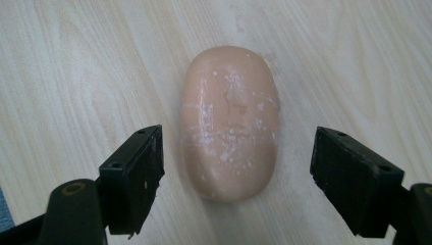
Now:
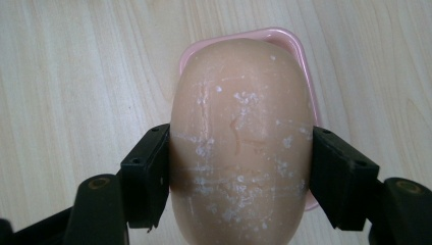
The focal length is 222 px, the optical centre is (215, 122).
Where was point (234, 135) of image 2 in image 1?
moved
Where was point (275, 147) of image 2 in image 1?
moved
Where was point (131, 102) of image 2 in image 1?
out of view
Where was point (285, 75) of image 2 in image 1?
moved
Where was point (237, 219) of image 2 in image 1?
moved
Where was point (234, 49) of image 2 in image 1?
moved
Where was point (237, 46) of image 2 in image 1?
moved
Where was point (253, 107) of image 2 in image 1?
moved
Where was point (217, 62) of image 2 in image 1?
moved
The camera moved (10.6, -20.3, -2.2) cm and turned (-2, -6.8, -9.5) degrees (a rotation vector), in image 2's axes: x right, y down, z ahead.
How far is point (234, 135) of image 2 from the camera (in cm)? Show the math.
In image 1: it moved, so can't triangulate
Estimated depth ≈ 7.2 cm
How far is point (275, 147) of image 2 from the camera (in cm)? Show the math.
In image 1: it moved, so can't triangulate
Estimated depth ≈ 7.3 cm
